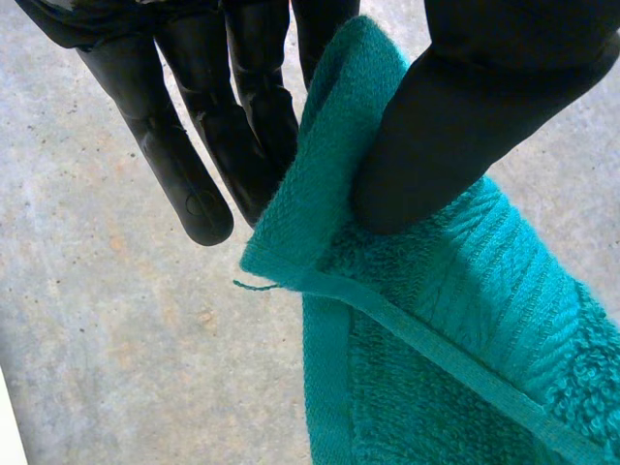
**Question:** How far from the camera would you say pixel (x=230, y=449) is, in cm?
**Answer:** 64 centimeters

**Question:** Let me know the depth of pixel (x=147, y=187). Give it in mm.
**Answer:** 705 millimeters

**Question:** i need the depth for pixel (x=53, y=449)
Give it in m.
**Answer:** 0.59 meters

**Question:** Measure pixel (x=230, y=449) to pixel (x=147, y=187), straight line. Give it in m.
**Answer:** 0.49 meters

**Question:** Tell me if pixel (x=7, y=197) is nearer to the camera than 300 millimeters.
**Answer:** Nope

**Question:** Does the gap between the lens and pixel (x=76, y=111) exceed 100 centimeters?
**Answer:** Nope

